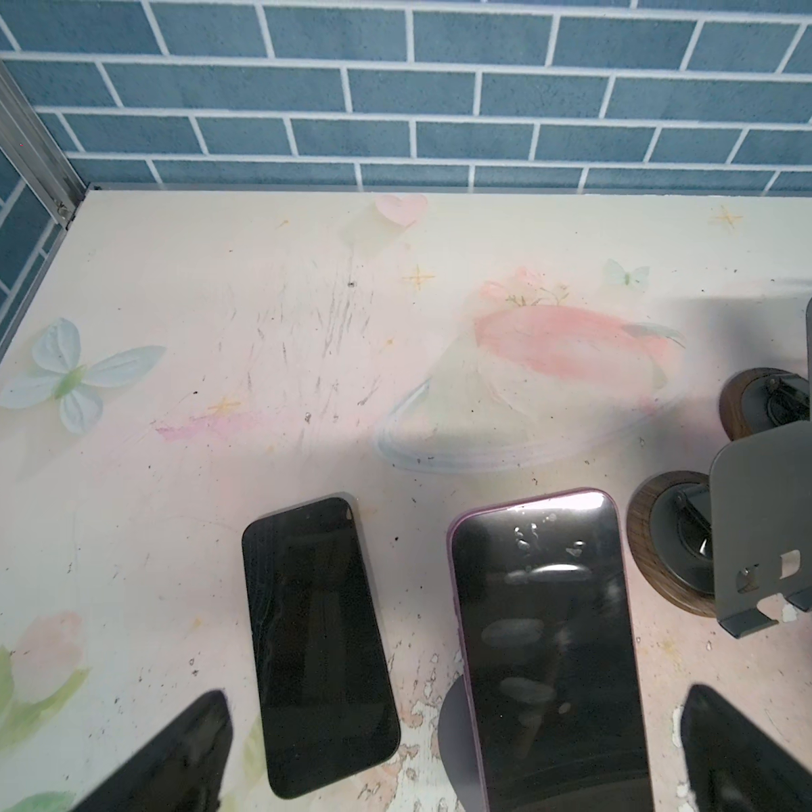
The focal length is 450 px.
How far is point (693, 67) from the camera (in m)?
0.425
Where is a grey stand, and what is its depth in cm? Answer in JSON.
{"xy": [764, 478], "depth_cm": 24.1}
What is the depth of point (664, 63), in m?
0.423
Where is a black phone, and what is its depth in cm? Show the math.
Position in the image: (331, 731)
Endpoints: (255, 659), (379, 633)
Apparent span = √((379 − 255)² + (659 − 633)²) = 127 px
Actual span ≈ 7.3 cm
Depth = focal length × actual span / apparent span = 450 × 7.3 / 127 = 25.9 cm
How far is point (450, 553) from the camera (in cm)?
17.6
